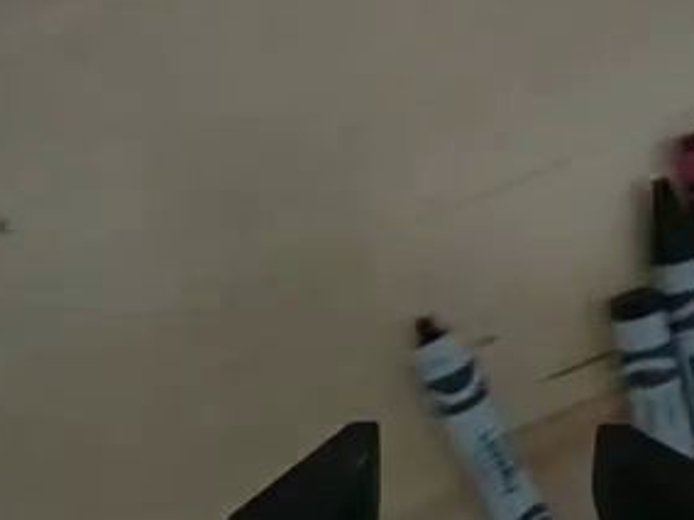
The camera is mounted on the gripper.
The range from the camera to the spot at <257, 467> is 124 millimeters.
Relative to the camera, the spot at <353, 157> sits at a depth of 122 millimeters.
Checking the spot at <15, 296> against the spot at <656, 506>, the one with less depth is the spot at <656, 506>.
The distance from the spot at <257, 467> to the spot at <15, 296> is 44 millimeters.
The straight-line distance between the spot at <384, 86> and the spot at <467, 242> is 27 millimeters.
